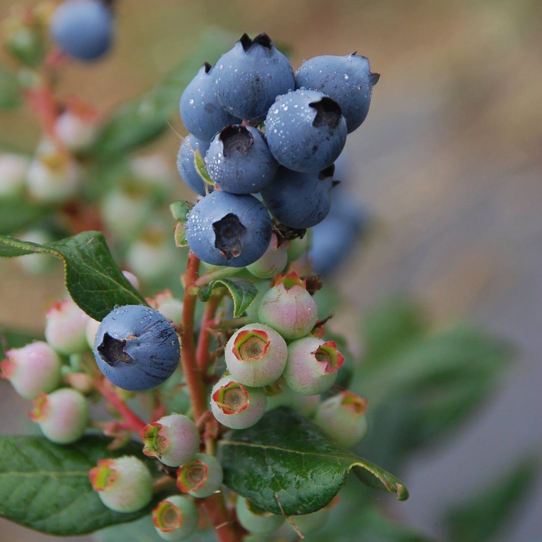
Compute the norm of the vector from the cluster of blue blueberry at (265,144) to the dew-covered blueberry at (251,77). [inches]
approximately 0.4 in
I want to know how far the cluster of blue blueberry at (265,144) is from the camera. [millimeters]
approximately 171 mm
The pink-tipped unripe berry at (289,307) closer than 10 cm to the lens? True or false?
false
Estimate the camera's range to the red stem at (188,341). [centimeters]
approximately 19.4 cm
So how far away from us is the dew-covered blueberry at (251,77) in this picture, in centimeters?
approximately 17.0 cm
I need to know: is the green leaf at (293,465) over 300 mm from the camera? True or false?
false
